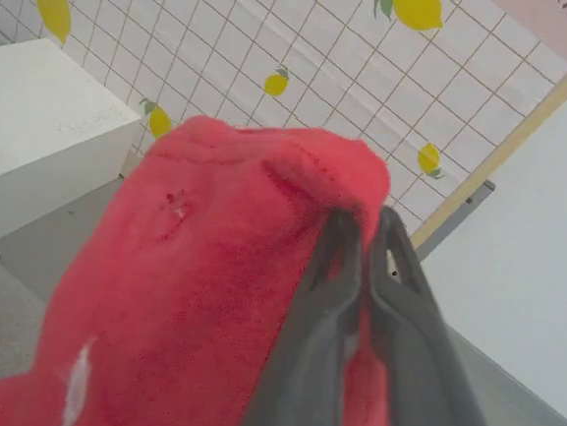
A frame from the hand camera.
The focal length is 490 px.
Pick the farther one: point 442,118 or point 470,273.
point 470,273

What's the range from the camera to point 250,116? I need it in m. Number only.
0.729

is point 436,10 nearer to camera compared to point 471,254
Reply YES or NO.
YES

Depth of point 39,221 minus depth of point 219,31? I need it in m. Number only.
0.125

